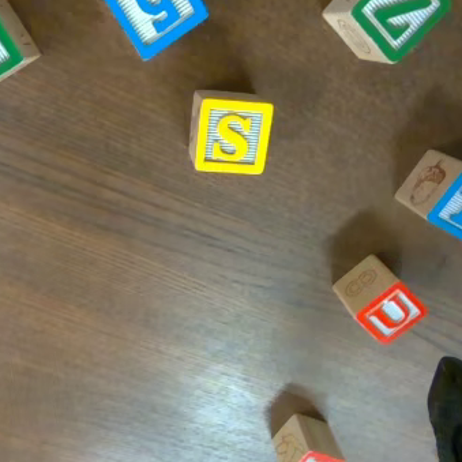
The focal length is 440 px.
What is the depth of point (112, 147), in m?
0.21
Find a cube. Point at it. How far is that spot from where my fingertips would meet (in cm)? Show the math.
Where the fingertips would meet: at (180, 393), depth ≈ 9.5 cm
Cube: at (231, 120), depth ≈ 18.2 cm
Forward = object depth - fingertip depth = 18.2 - 9.5 = 8.7 cm
Right of the fingertips ≈ 2.0 cm
Down from the fingertips ≈ -8.1 cm
Total distance = √(forward² + right² + down²) = √(8.7² + 2.0² + (-8.1)²) = 12.1 cm
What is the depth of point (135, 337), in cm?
26.2
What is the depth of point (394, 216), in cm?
24.0
